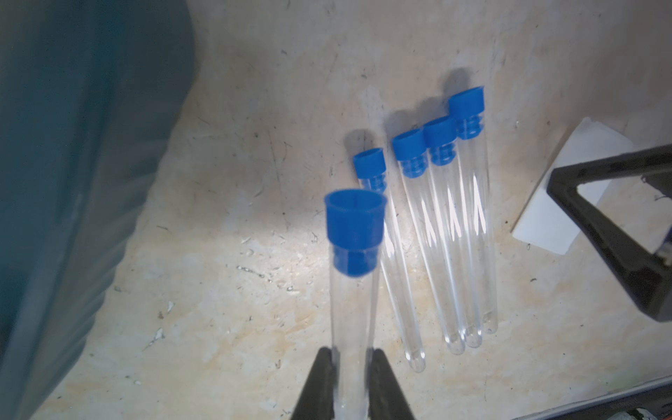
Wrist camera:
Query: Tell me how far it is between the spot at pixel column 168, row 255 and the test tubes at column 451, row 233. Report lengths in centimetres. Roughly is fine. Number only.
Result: 16
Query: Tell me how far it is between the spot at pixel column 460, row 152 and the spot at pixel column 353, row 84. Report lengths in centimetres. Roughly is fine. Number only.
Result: 7
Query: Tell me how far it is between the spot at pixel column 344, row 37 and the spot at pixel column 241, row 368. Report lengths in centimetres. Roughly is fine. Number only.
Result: 19
